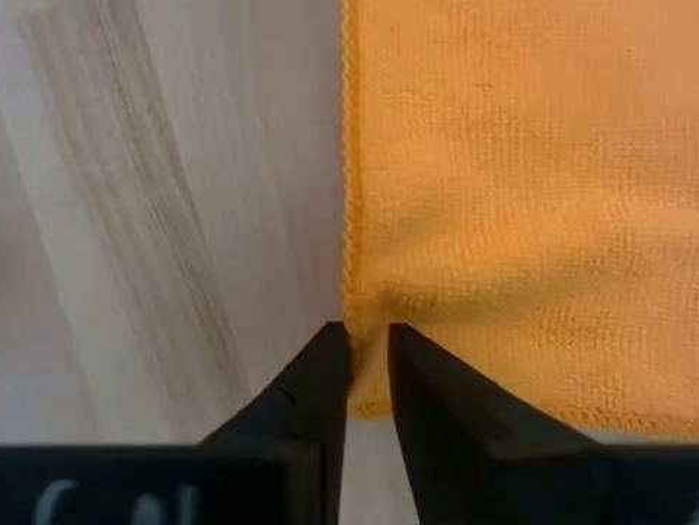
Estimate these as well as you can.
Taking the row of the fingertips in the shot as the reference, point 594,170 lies above it.
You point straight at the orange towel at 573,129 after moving 2 inches right and 2 inches up.
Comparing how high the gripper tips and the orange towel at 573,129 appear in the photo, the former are lower.
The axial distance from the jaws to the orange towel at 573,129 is 1 inch.
